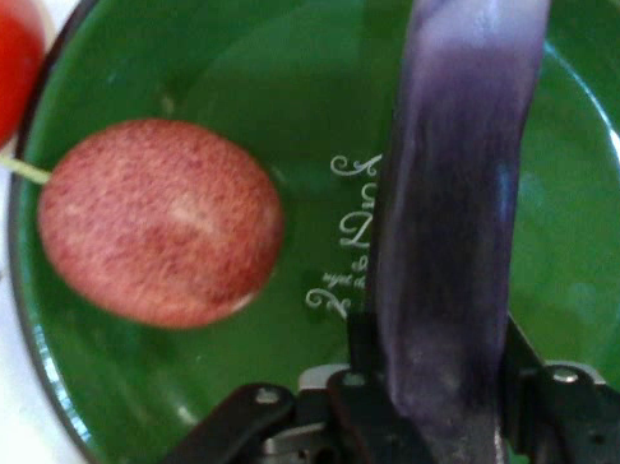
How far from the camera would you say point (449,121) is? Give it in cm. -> 16.0 cm
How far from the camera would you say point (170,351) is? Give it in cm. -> 25.8 cm
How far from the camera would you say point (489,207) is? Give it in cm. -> 16.0 cm
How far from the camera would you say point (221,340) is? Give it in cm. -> 25.7 cm
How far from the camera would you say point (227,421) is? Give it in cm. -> 12.7 cm
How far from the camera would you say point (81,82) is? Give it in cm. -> 22.4 cm
